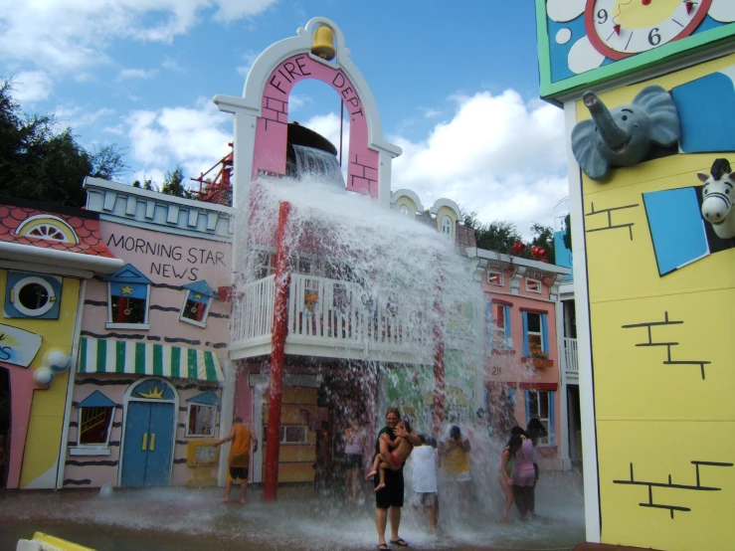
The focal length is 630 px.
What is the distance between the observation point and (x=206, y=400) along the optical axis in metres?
12.0

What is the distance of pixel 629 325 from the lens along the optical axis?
18.2ft

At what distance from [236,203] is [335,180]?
9.13ft

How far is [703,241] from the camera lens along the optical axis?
5.26 metres

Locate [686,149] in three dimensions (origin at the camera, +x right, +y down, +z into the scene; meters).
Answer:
(2.76, -1.09, 5.47)

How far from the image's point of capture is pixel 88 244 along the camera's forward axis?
36.5 ft

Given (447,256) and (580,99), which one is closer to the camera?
(580,99)

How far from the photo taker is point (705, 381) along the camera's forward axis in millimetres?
5039

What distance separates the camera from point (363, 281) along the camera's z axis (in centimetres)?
1178

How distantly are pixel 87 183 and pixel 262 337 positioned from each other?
431 centimetres

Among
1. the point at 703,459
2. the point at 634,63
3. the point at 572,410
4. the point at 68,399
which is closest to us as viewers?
the point at 703,459

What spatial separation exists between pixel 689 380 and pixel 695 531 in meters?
1.16

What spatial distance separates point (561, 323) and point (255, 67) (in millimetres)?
11754

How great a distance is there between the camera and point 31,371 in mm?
10398

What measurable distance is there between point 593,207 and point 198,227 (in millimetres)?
8602

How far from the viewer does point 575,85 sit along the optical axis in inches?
244

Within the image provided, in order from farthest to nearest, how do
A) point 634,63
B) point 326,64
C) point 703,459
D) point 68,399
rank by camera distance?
point 326,64 → point 68,399 → point 634,63 → point 703,459

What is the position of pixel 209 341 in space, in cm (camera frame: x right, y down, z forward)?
(-309, 129, 1234)

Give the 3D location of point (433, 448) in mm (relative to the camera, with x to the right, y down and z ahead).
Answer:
(865, 2275, 8336)

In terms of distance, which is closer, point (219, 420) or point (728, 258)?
point (728, 258)

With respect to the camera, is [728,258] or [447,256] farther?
[447,256]

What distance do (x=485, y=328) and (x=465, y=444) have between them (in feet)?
27.6

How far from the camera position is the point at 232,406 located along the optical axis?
12.2 m
